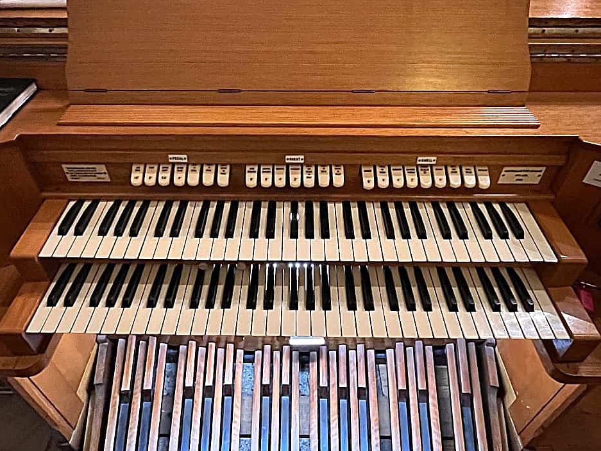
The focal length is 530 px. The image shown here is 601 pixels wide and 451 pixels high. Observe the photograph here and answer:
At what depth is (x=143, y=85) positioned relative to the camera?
3.94ft

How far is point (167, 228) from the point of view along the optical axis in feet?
3.87

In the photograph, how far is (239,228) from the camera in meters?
1.18

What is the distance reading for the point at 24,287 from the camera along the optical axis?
3.78ft

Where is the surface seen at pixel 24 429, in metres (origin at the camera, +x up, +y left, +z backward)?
(-0.67, 0.91, -1.74)

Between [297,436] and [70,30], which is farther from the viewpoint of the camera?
[297,436]

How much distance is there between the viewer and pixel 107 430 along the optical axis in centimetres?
164

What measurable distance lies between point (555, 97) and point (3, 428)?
76.0 inches

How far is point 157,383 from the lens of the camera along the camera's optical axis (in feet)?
5.56

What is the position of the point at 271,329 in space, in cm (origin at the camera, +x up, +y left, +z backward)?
(-22, 6, -111)

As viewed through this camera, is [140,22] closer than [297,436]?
Yes

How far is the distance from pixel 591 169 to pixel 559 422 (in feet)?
2.56

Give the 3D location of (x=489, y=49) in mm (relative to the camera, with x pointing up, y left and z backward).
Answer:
(392, -420, -1183)

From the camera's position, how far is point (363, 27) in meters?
1.17

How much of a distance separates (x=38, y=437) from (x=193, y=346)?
22.9 inches

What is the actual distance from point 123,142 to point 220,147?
0.21 m

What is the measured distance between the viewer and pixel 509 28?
3.86ft

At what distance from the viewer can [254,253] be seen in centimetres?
112

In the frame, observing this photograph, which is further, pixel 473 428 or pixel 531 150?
pixel 473 428

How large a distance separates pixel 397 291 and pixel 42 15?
1055mm

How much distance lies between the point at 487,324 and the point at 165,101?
33.8 inches
